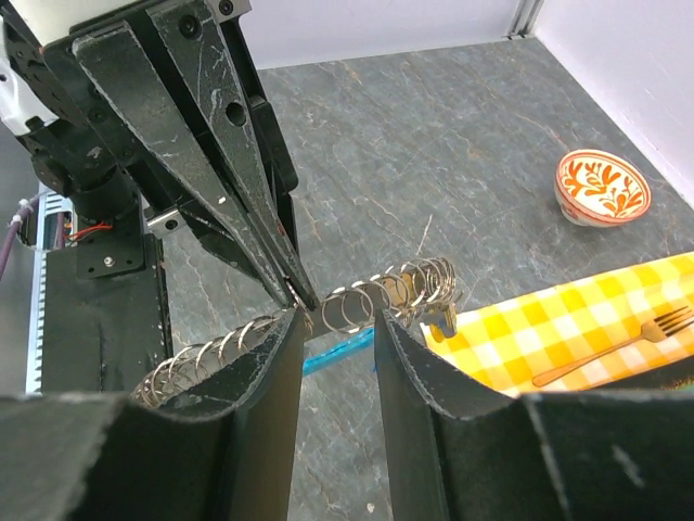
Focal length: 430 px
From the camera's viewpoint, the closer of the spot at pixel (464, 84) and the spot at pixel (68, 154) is the spot at pixel (68, 154).
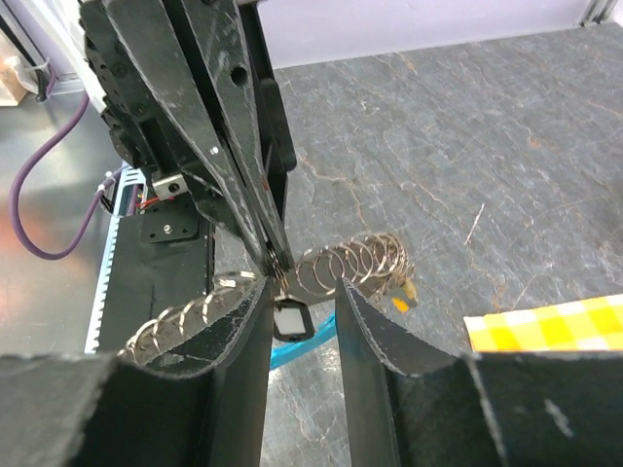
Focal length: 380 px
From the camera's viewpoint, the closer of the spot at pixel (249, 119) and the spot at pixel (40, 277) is the spot at pixel (249, 119).
